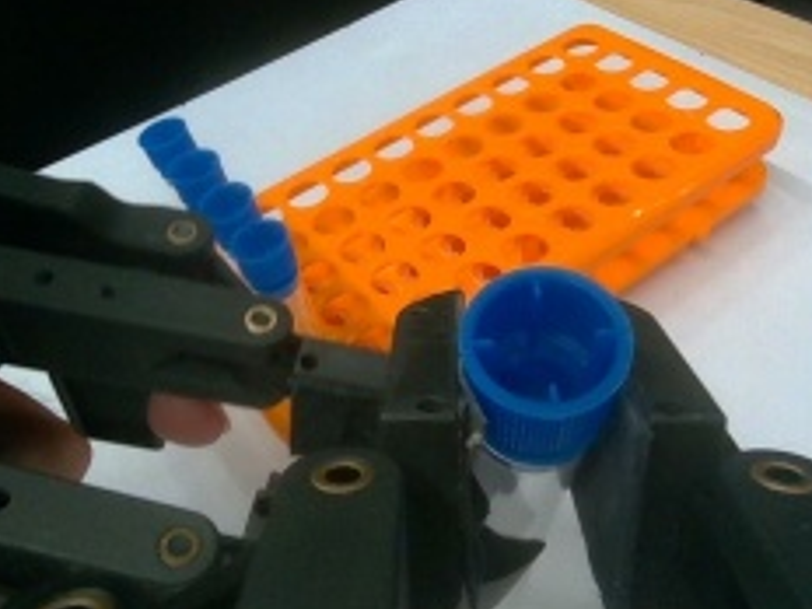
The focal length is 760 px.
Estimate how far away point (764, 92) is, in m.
0.405
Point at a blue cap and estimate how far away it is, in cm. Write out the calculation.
Location: (544, 327)
Endpoints: (547, 267), (547, 463)
Apparent size = 463 - 267 = 196 px
True size ≈ 2.2 cm
Depth = focal length · true size / apparent size = 760 · 2.2 / 196 = 8.5 cm
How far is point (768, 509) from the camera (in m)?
0.065
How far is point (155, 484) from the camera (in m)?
0.295
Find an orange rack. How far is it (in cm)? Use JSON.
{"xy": [582, 162], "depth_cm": 31.3}
